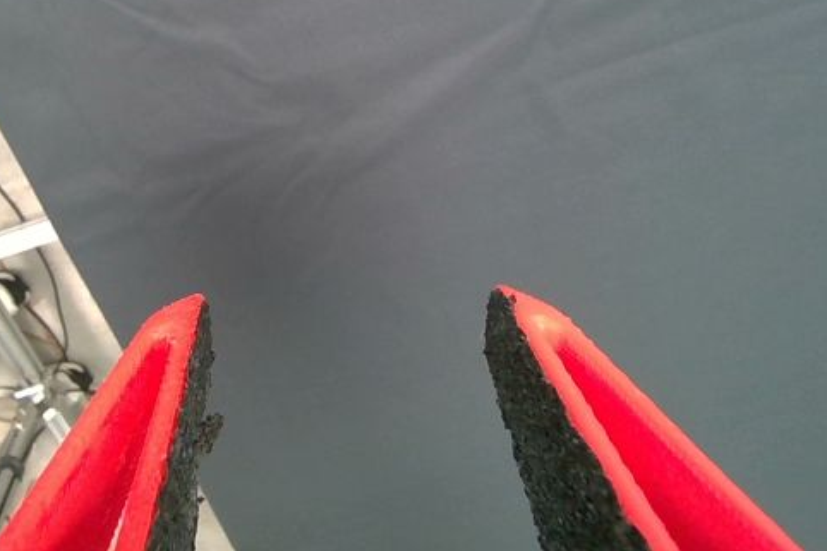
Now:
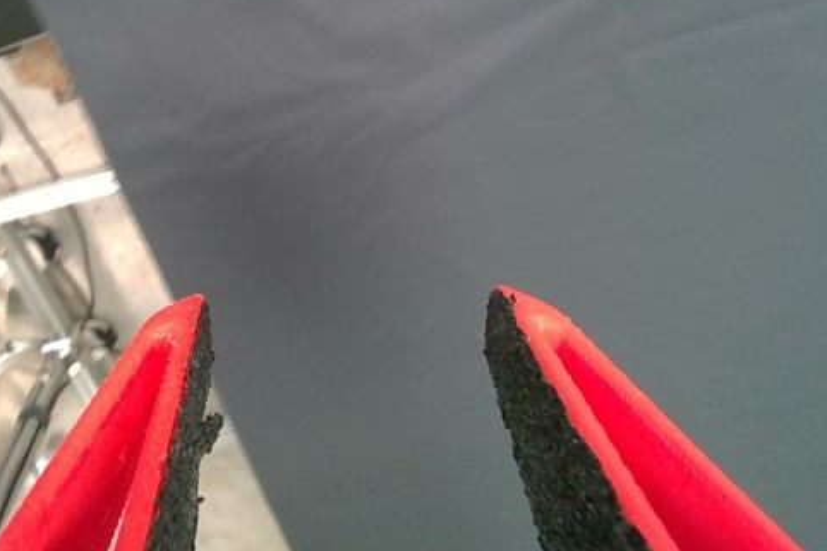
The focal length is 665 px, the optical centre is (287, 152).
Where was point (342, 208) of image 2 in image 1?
[286, 250]
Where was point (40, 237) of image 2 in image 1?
[8, 281]
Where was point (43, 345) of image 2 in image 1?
[16, 392]
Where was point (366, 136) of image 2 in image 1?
[304, 179]
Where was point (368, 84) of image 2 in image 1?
[302, 128]
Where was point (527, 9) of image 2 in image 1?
[452, 48]
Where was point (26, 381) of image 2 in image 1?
[0, 431]
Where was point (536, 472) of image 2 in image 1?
on the gripper
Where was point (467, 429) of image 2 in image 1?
[429, 461]
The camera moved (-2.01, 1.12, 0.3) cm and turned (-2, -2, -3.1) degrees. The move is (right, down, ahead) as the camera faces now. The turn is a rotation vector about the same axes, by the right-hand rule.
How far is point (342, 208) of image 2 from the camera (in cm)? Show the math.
Match in image 1: (286, 250)
Lens distortion: small
With the camera's turn undone = (286, 250) rotated by (2, 2, 3.1) degrees = (305, 227)
Parallax in x = 305 - 342 = -37 px
Pixels from centre = 305 - 287 = 18 px
Depth = (focal length · move right - pixels from centre · move ahead) / parallax = (665 · (-2.01) - 18 · 0.3) / (-37) = (-1336.65 - 5.4) / (-37) = -1342.05 / (-37) = 36.3 cm
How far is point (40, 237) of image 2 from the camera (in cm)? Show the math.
Match in image 1: (8, 281)
Lens distortion: small
With the camera's turn undone = (8, 281) rotated by (2, 2, 3.1) degrees = (31, 241)
Parallax in x = 31 - 40 = -9 px, too small to triangulate
Depth ≈ 138.2 cm
